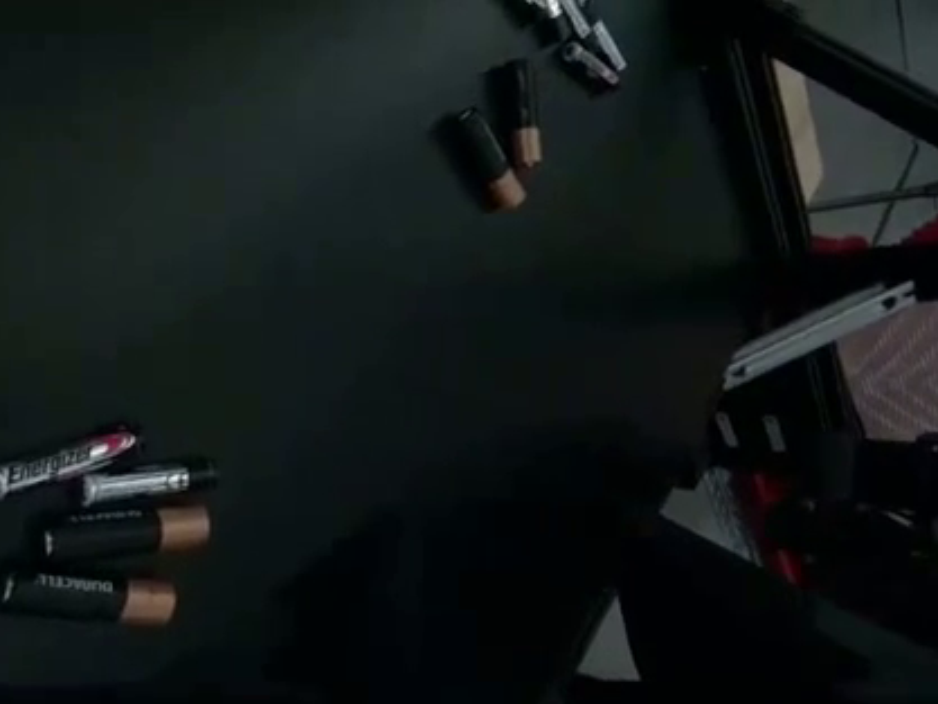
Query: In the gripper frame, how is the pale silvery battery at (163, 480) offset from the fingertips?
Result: 10.0 centimetres left, 4.5 centimetres down, 11.3 centimetres forward
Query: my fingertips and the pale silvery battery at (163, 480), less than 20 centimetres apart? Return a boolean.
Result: true
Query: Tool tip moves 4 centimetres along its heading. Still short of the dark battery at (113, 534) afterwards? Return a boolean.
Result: true
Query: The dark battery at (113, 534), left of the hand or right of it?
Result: left
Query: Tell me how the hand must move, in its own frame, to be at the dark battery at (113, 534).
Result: 11.1 centimetres left, 5.5 centimetres down, 9.7 centimetres forward
